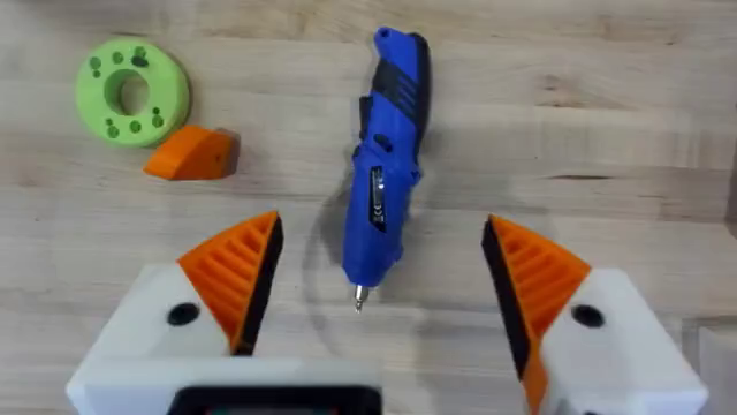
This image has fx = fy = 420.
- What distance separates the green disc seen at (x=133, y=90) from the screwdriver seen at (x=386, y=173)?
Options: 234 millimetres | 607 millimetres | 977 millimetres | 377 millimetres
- 234 millimetres
